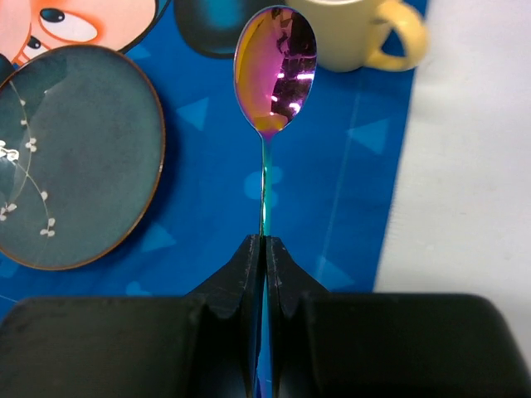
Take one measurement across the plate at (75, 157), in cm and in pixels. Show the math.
True span ≈ 20.8 cm
Edges: (82, 46), (82, 264)
Span in the image = 264 − 46 = 218 px
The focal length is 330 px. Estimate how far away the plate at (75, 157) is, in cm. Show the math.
Depth = focal length × true span ÷ span in the image = 330 × 20.8 ÷ 218 = 31.5 cm
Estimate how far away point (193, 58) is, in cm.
31.0
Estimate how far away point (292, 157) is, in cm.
27.6
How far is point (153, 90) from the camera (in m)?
0.286
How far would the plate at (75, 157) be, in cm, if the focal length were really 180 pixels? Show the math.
Depth = focal length × true span ÷ span in the image = 180 × 20.8 ÷ 218 = 17.2 cm
